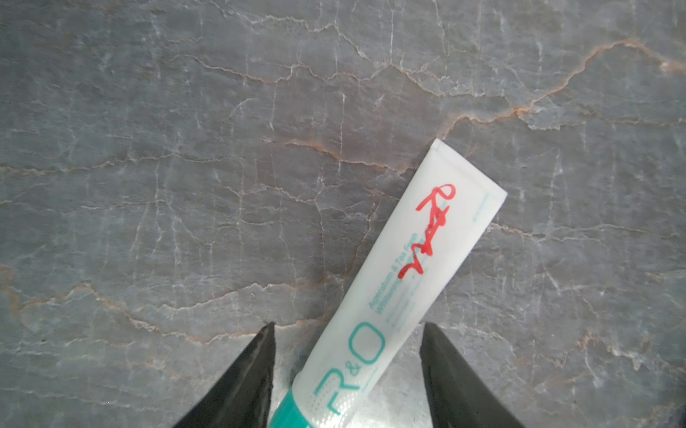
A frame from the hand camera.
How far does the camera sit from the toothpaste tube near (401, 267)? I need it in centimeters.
Roughly 11.2 centimeters
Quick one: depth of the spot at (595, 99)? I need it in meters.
Roughly 0.142 meters
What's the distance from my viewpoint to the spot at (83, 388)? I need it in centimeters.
Roughly 12.3 centimeters
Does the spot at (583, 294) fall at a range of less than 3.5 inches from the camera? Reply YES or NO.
NO
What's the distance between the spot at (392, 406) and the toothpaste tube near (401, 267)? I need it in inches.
Roughly 3.0 inches
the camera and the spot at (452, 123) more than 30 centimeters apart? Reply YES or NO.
NO
